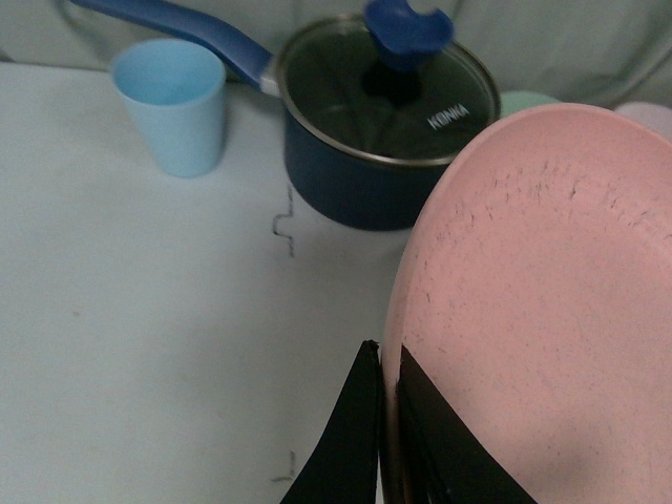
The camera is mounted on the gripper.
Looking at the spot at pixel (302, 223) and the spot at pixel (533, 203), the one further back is the spot at pixel (302, 223).
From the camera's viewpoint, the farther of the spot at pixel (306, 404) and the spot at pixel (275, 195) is the spot at pixel (275, 195).
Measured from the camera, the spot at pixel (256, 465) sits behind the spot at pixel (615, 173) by 0.072 m.
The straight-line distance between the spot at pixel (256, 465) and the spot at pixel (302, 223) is 0.181 m.
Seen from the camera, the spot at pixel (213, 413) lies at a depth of 0.256 m.
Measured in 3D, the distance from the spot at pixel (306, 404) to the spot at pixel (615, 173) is 0.208 m.
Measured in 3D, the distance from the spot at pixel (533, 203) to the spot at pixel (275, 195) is 0.237 m.
